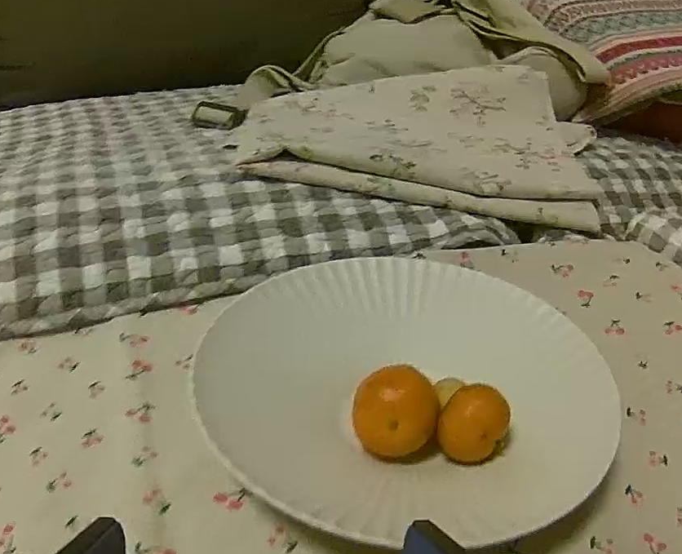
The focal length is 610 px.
Operator: 6.4 inches — is the point at [622, 494] closer than that to the camera? (yes/no)
Robot: No
Operator: How far off is the white plate at [272, 345] from whoever took this picture?
Robot: 12.9 inches
Operator: Is the point at [210, 347] less than 5 inches out from the lens? (yes/no)
Robot: No
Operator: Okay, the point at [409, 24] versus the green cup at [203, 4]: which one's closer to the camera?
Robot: I can't answer that: there isn't a green cup in the photo.
